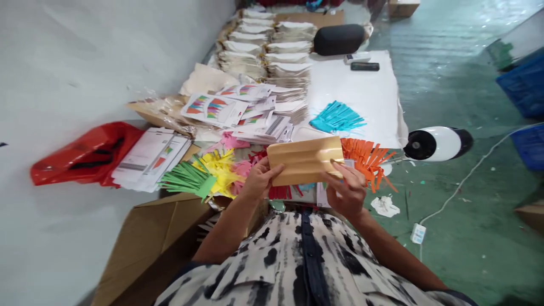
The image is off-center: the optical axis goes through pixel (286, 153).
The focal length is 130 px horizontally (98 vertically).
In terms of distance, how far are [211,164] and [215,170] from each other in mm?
73

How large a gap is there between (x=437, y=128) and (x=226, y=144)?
118.7 cm

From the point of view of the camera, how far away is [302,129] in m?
0.632

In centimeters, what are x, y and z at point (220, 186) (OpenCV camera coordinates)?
(-28.2, 18.7, 57.3)

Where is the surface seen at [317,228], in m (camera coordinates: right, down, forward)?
(0.088, 0.278, 0.374)

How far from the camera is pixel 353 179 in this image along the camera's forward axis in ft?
0.887

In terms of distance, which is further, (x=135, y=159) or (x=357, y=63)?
(x=357, y=63)

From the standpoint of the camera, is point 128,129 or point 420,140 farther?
point 420,140

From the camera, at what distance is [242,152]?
0.667 m

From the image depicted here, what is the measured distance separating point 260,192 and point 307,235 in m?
0.182

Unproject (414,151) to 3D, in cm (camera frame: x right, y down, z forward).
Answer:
(76.1, -1.9, 79.1)

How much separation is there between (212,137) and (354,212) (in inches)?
28.21

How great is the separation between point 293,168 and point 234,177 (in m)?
0.366

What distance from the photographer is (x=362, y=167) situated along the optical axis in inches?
23.15

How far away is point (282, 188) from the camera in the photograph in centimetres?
58.2

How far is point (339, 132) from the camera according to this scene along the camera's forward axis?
0.650 meters

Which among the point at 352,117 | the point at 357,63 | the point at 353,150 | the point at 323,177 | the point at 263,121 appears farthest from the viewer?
the point at 357,63

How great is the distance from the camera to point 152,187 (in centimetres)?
59.0

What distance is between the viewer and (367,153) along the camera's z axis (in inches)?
24.29

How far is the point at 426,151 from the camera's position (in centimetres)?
71.3

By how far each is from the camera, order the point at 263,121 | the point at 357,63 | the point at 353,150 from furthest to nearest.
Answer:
the point at 357,63 → the point at 353,150 → the point at 263,121

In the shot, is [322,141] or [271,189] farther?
[271,189]

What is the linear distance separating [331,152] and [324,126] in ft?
1.313
